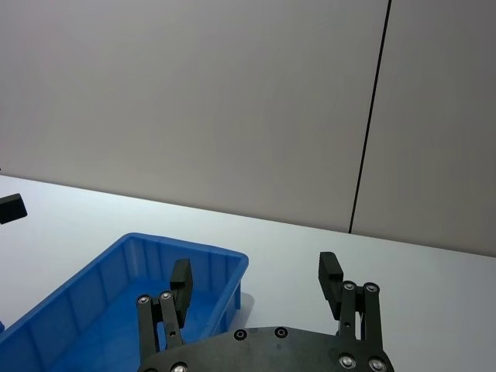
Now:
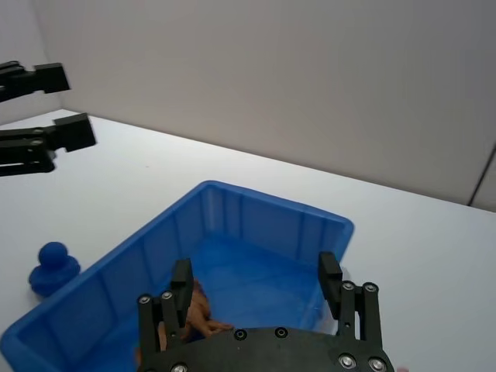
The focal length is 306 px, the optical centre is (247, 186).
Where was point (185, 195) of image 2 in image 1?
[109, 248]
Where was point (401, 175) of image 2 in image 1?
[298, 213]
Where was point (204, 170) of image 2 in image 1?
[130, 222]
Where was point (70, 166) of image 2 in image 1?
out of view
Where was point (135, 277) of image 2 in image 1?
[62, 326]
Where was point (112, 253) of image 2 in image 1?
[40, 306]
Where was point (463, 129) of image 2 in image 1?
[334, 175]
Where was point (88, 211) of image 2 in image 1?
[11, 273]
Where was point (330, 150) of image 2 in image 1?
[240, 197]
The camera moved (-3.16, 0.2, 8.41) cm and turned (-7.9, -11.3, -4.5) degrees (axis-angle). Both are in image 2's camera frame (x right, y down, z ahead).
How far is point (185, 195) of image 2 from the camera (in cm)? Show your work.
Match in image 1: (109, 248)
Lens distortion: small
With the camera's turn undone = (109, 248) rotated by (7.9, 11.3, 4.5) degrees = (176, 195)
Parallax in x = 176 - 185 = -9 px, too small to triangulate
Depth ≈ 33.8 cm
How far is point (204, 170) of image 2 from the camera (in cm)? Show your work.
Match in image 1: (130, 222)
Lens distortion: small
With the camera's turn undone = (130, 222) rotated by (7.9, 11.3, 4.5) degrees = (195, 172)
Parallax in x = 195 - 204 = -9 px, too small to triangulate
Depth ≈ 53.9 cm
